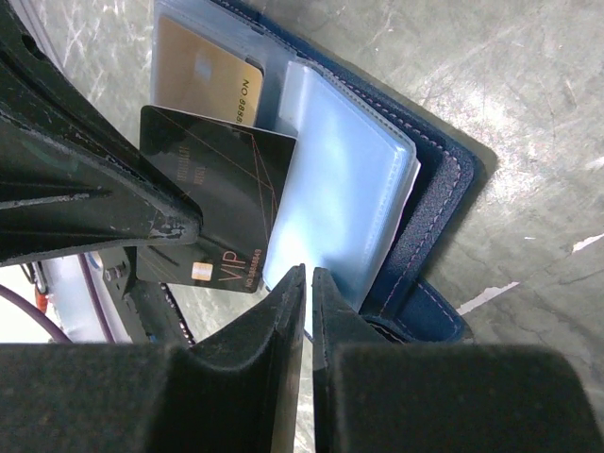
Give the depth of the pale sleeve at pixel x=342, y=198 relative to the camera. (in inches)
5.3 inches

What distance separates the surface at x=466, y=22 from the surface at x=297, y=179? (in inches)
3.0 inches

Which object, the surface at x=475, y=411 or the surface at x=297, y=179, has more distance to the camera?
the surface at x=297, y=179

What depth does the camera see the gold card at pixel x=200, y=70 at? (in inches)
6.0 inches

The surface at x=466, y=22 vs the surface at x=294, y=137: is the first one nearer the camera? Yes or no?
yes

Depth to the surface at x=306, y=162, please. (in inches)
5.7 inches

